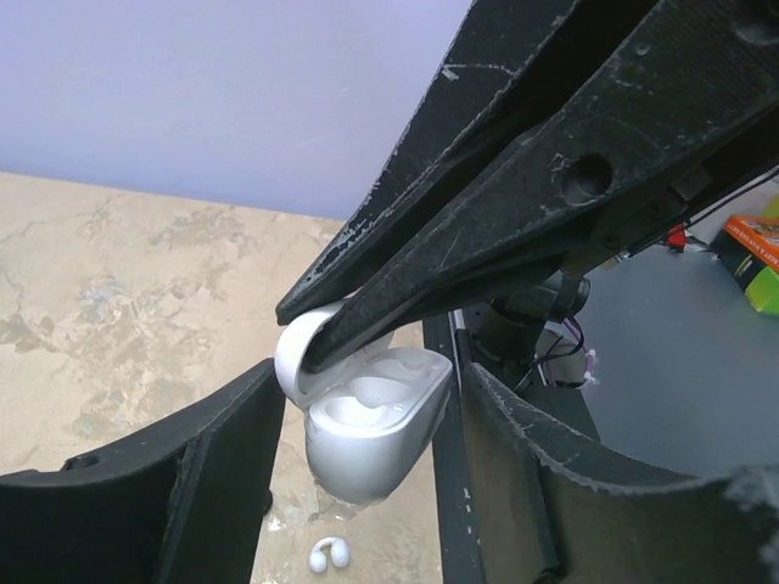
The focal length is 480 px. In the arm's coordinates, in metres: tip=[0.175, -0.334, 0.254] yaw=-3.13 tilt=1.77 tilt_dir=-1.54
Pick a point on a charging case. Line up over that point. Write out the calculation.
Charging case: pixel (374, 406)
Spot straight below the gripper: (371, 374)
Gap right in the image ≈ 0.000 m
Gap up in the image ≈ -0.027 m
Image right, in the arm's axes = (cos(yaw), sin(yaw)) = (cos(-3.13), sin(-3.13)) = (-1.000, -0.012)
Image up, in the arm's axes = (-sin(yaw), cos(yaw)) = (0.012, -1.000)
Move = gap right × image right + gap up × image up = 0.000 × (-1.000, -0.012) + (-0.027) × (0.012, -1.000) = (0.000, 0.027) m
Target = tip + move = (0.175, -0.334) + (0.000, 0.027) = (0.175, -0.307) m
Length of the move = √(0.000² + 0.027²) = 0.027 m
Lined up already (within 0.02 m)? 0.027 ≥ 0.02, so no
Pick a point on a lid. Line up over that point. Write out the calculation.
Lid: pixel (301, 386)
Spot straight below the gripper: (371, 374)
Gap right in the image ≈ -0.018 m
Gap up in the image ≈ -0.027 m
Image right, in the arm's axes = (cos(yaw), sin(yaw)) = (cos(-3.13), sin(-3.13)) = (-1.000, -0.012)
Image up, in the arm's axes = (-sin(yaw), cos(yaw)) = (0.012, -1.000)
Move = gap right × image right + gap up × image up = -0.018 × (-1.000, -0.012) + (-0.027) × (0.012, -1.000) = (0.018, 0.027) m
Target = tip + move = (0.175, -0.334) + (0.018, 0.027) = (0.193, -0.307) m
Length of the move = √(0.018² + 0.027²) = 0.032 m
Lined up already (within 0.02 m)? 0.032 ≥ 0.02, so no
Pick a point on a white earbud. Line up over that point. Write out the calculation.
White earbud: pixel (338, 550)
Spot straight below the gripper: (371, 374)
Gap right in the image ≈ 0.000 m
Gap up in the image ≈ 0.053 m, after correcting for the viewing angle (in raw pixels, the point is below the landing spot)
Image right, in the arm's axes = (cos(yaw), sin(yaw)) = (cos(-3.13), sin(-3.13)) = (-1.000, -0.012)
Image up, in the arm's axes = (-sin(yaw), cos(yaw)) = (0.012, -1.000)
Move = gap right × image right + gap up × image up = 0.000 × (-1.000, -0.012) + 0.053 × (0.012, -1.000) = (0.001, -0.053) m
Target = tip + move = (0.175, -0.334) + (0.001, -0.053) = (0.176, -0.387) m
Length of the move = √(0.001² + (-0.053)²) = 0.053 m
Lined up already (within 0.02 m)? 0.053 ≥ 0.02, so no
